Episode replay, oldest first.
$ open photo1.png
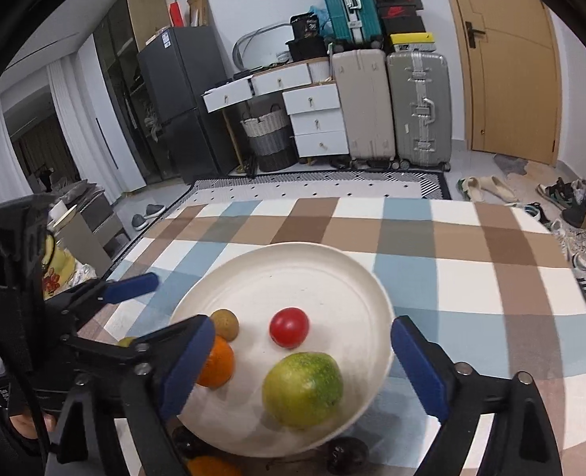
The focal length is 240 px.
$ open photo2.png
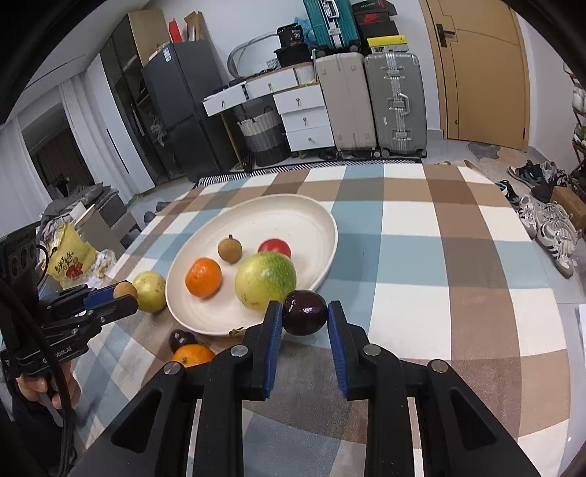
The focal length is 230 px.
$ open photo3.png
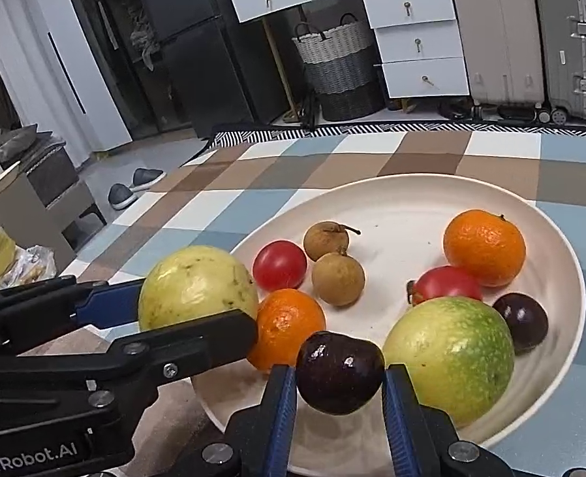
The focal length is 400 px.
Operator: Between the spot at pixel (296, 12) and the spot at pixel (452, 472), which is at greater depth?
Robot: the spot at pixel (296, 12)
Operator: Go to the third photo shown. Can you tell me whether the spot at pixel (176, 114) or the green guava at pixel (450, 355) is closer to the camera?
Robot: the green guava at pixel (450, 355)
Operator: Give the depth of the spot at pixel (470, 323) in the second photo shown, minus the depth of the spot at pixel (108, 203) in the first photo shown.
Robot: -127.2 cm
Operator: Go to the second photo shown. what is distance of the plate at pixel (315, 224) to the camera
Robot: 25.5 cm
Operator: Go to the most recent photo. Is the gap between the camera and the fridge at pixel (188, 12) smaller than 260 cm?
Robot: yep
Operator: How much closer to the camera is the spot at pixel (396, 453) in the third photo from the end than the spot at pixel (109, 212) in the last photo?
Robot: 185.5 cm
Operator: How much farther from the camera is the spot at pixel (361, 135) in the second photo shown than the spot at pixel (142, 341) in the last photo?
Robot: 122.4 cm
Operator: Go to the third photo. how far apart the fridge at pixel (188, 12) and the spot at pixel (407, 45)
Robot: 113.0 cm
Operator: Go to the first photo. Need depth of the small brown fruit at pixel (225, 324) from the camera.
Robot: 18.9 cm
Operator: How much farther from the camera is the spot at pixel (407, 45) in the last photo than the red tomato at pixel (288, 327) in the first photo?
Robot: 123.7 cm
